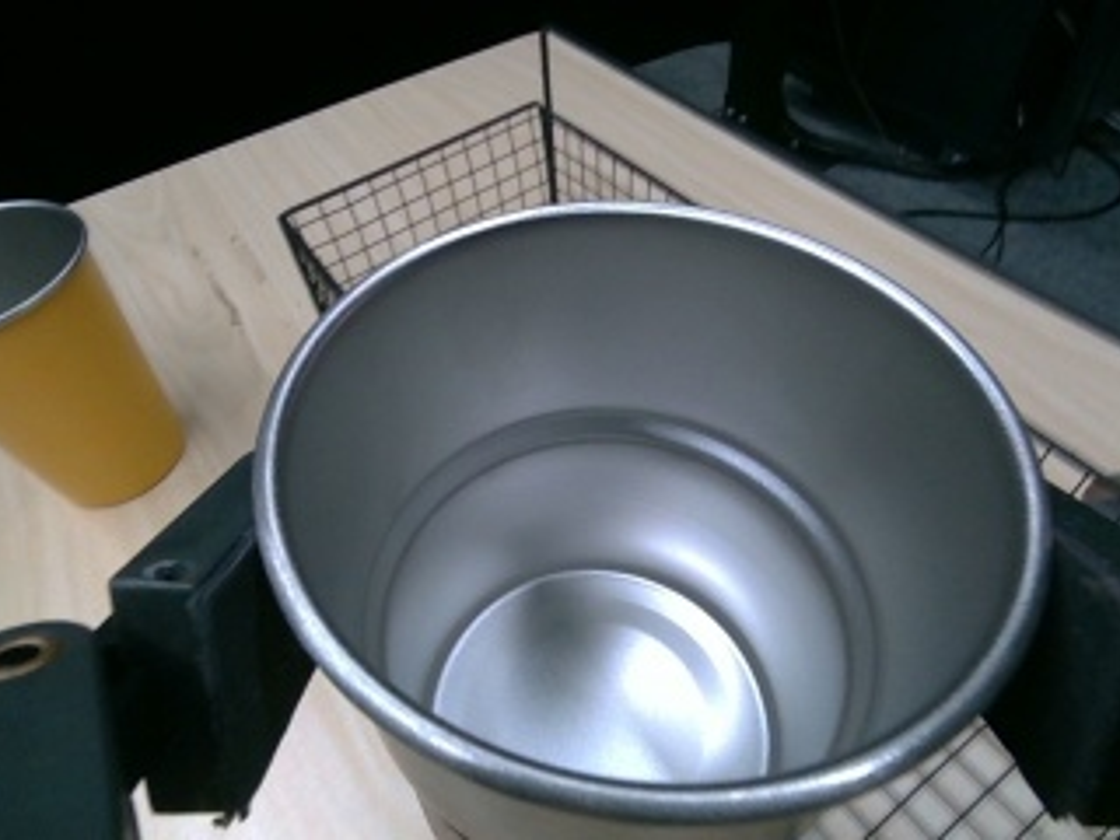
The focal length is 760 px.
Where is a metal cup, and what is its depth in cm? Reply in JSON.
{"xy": [628, 579], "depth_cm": 12.1}
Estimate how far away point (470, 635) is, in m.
0.116
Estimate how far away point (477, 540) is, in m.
0.111
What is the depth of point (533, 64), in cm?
58.8
